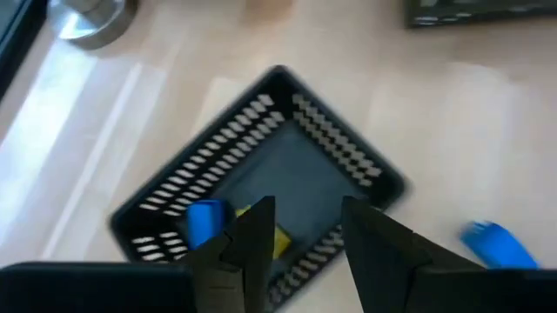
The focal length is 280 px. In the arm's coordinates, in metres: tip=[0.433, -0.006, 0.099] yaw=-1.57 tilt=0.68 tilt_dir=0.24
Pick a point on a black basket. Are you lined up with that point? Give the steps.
Black basket: at (277, 149)
Going straight down, the gripper lands at: (322, 227)
Error right in the image ≈ -0.033 m
Error up in the image ≈ 0.062 m
Image right, in the arm's axes = (cos(yaw), sin(yaw)) = (cos(-1.57), sin(-1.57)) = (0.001, -1.000)
Image up, in the arm's axes = (-sin(yaw), cos(yaw)) = (1.000, 0.001)
Move = error right × image right + error up × image up = -0.033 × (0.001, -1.000) + 0.062 × (1.000, 0.001) = (0.062, 0.033) m
New position = tip + move = (0.433, -0.006) + (0.062, 0.033) = (0.495, 0.027) m
Distance to move = √(0.062² + 0.033²) = 0.070 m
Lined up (within 0.02 m)? 0.070 ≥ 0.02, so no
